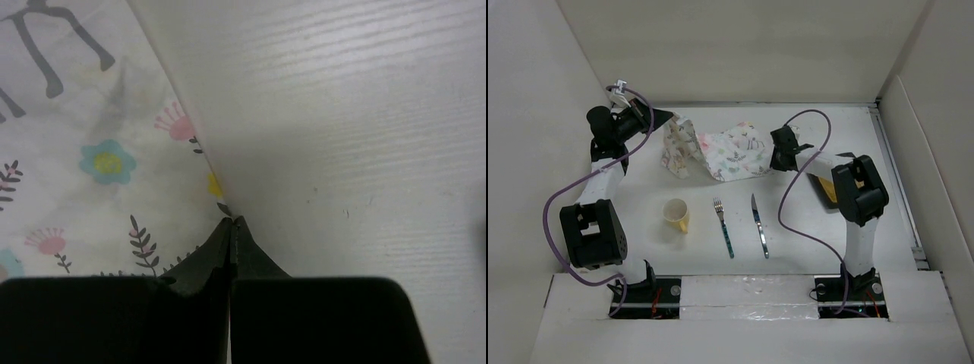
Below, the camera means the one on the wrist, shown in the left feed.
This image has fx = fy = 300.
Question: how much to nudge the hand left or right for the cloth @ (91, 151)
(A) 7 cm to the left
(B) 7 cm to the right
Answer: (A) 7 cm to the left

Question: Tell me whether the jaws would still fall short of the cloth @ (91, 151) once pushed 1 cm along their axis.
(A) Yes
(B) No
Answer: (A) Yes

